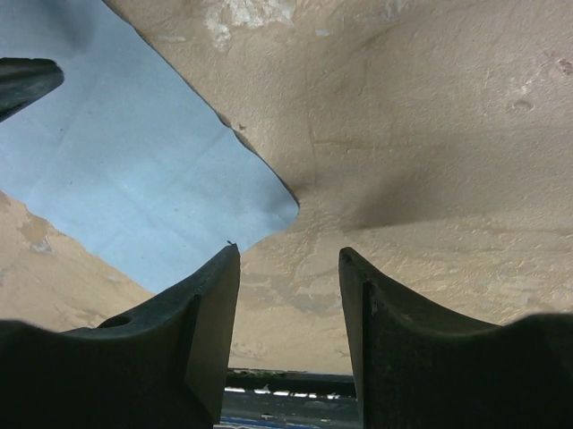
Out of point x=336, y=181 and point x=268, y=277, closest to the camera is point x=336, y=181.
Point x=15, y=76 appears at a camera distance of 10.3 cm.
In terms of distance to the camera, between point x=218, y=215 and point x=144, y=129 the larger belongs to point x=218, y=215.
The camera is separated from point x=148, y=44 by 12.4 cm.
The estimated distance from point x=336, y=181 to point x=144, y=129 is 8.4 cm.
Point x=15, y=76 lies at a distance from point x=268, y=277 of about 13.7 cm.
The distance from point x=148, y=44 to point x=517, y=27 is 11.8 cm.
